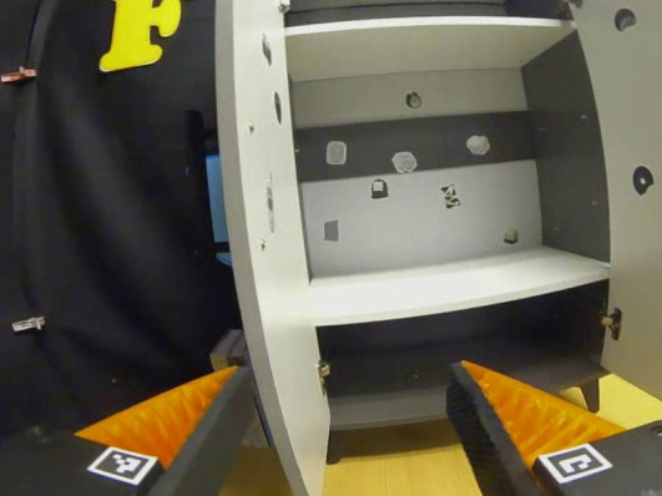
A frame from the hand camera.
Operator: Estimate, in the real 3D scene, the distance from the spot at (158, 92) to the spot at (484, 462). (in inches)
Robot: 36.5 inches
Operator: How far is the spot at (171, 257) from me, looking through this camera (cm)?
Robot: 84.0 centimeters
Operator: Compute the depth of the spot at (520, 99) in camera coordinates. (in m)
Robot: 0.693 meters
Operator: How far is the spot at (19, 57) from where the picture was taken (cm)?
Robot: 70.7 centimeters
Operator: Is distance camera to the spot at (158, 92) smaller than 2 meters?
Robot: yes
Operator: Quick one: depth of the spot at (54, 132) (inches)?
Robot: 30.2 inches
